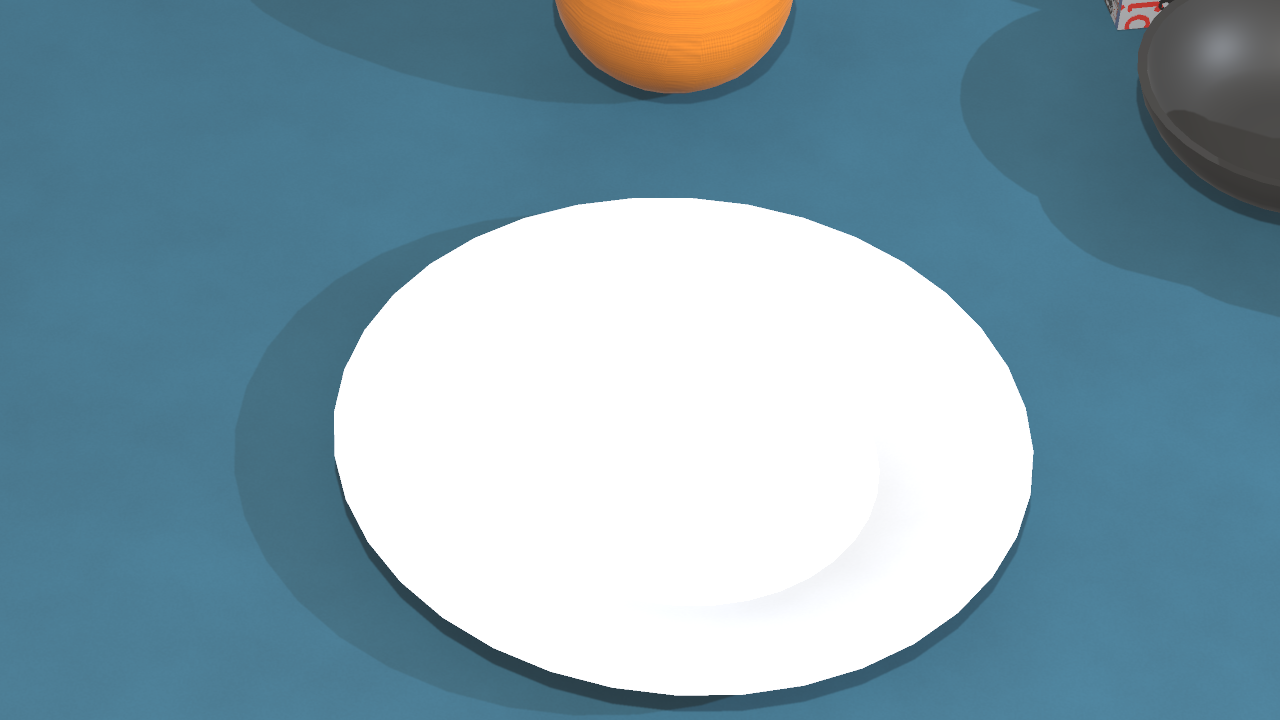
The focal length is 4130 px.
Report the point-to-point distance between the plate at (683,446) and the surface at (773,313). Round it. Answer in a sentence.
The distance is about 2 inches.
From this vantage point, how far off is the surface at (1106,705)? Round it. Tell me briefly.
Estimated at 44 inches.
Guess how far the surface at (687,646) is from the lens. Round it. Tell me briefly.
About 44 inches.
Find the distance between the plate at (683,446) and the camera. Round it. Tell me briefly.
Estimated at 46 inches.
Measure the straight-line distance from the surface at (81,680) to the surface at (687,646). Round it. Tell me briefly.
Approximately 6 inches.
